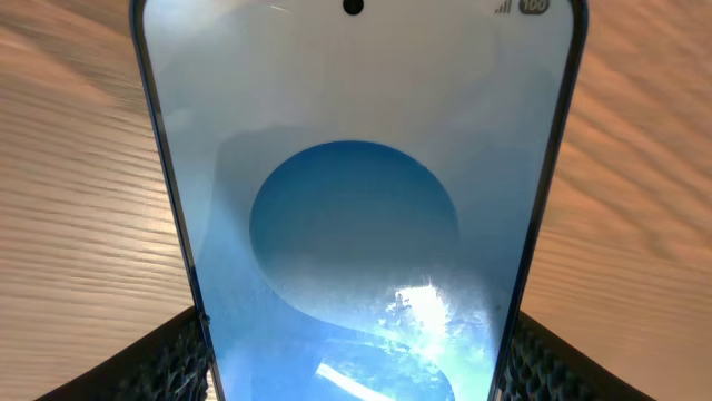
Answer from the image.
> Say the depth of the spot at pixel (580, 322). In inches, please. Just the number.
8.0
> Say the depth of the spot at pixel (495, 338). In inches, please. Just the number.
3.3
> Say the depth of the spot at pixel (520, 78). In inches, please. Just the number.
2.4
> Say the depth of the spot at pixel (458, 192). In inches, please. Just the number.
2.8
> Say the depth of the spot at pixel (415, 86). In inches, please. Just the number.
2.5
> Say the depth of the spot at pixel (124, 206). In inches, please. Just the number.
4.7
